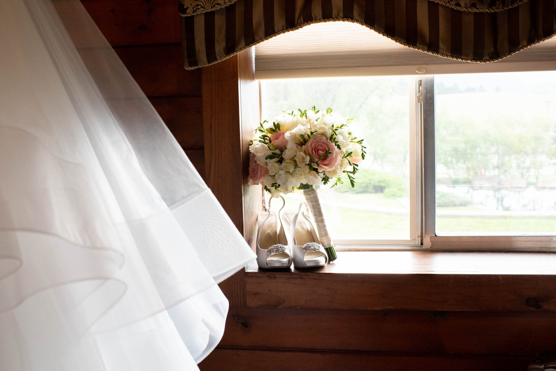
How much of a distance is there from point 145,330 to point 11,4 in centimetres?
47

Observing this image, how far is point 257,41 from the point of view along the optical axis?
42.2 inches

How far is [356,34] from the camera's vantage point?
1240mm

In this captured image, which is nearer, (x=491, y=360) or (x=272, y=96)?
(x=491, y=360)

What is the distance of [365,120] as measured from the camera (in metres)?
1.38

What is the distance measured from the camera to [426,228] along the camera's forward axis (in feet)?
4.47

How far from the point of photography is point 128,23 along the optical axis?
1181mm

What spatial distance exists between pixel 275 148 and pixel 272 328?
0.55 m

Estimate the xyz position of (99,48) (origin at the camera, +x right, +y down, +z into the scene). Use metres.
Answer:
(-0.29, -0.22, 0.65)

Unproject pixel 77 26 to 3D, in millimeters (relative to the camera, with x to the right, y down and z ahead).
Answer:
(-324, -256, 640)

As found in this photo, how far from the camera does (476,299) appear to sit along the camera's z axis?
1.09m

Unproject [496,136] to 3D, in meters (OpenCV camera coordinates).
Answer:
(0.74, -0.17, 1.33)

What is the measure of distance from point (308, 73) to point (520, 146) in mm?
755

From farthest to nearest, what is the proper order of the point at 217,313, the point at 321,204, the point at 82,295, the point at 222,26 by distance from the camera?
the point at 321,204
the point at 222,26
the point at 217,313
the point at 82,295

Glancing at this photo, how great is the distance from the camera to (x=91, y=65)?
25.3 inches

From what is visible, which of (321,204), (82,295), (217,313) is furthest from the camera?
(321,204)

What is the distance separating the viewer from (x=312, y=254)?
1199mm

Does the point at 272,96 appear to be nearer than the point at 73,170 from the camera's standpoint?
No

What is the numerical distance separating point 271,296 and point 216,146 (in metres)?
0.47

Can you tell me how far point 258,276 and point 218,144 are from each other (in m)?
0.41

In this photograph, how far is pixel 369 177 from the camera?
1.39 m

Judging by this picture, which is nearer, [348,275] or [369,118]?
[348,275]

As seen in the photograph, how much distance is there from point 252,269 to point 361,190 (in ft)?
1.62
